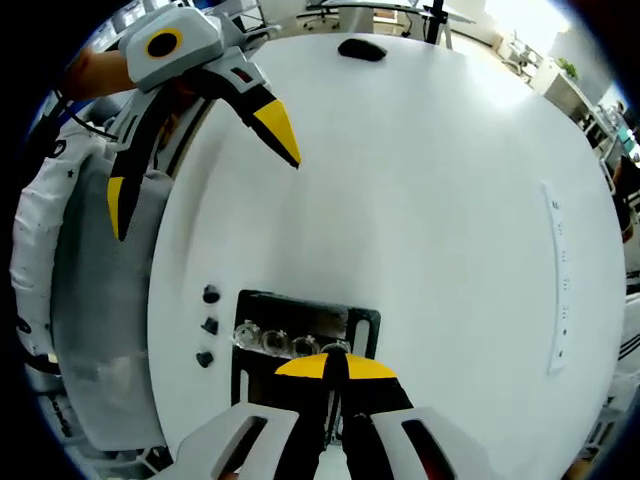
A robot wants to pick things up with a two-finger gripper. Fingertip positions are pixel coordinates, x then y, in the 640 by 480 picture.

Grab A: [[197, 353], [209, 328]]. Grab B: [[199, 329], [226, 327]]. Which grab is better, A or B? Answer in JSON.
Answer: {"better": "B", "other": "finger_hits_object"}

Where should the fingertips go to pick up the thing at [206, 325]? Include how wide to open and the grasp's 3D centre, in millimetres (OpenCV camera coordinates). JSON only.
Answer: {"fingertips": [[205, 337], [220, 311]], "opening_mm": 39, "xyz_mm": [-127, 73, 196]}

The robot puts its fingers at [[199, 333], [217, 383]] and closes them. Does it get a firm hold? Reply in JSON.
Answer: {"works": true}

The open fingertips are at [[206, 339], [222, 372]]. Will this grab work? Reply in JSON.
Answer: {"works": false, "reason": "slips"}

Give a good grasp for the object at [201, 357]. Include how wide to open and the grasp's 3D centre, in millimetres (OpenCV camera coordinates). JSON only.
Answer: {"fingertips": [[200, 342], [214, 374]], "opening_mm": 39, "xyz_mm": [-137, 113, 188]}

